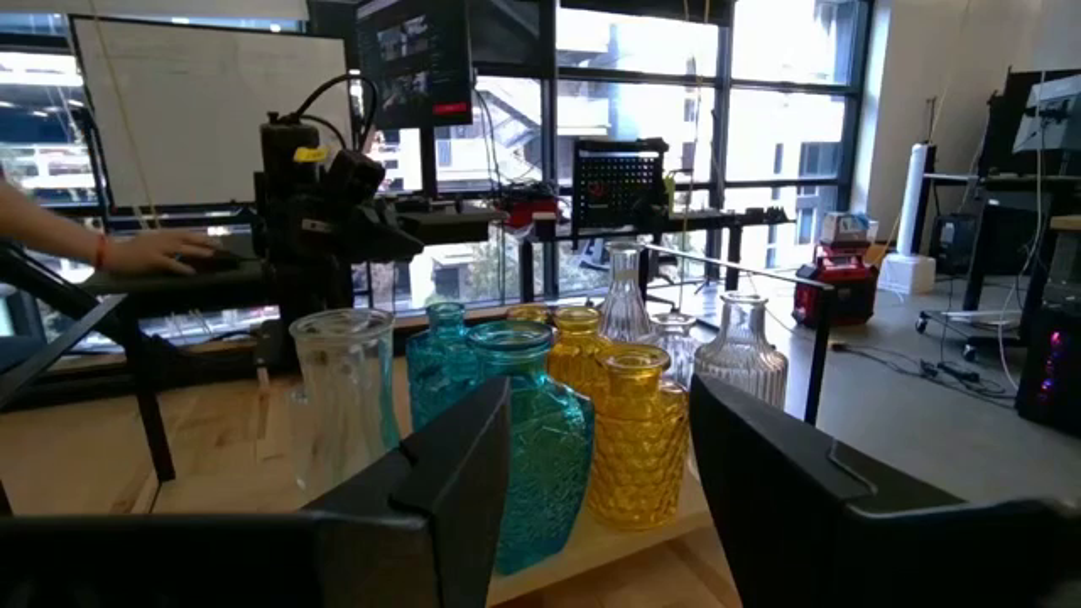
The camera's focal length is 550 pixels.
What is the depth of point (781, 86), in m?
4.113
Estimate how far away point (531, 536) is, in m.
0.288
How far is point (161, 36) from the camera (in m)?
2.355
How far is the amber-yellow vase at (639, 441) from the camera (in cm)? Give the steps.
Actual span ≈ 10.9 cm
Edges: (633, 530), (647, 346)
Apparent span = sqrt((647 - 633)^2 + (530 - 346)^2) = 185 px
Distance from the camera = focal length * actual span / apparent span = 550 * 10.9 / 185 = 32.4 cm
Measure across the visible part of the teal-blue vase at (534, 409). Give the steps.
Actual span ≈ 13.0 cm
Edges: (524, 321), (552, 553)
Apparent span = sqrt((552 - 524)^2 + (553 - 321)^2) = 234 px
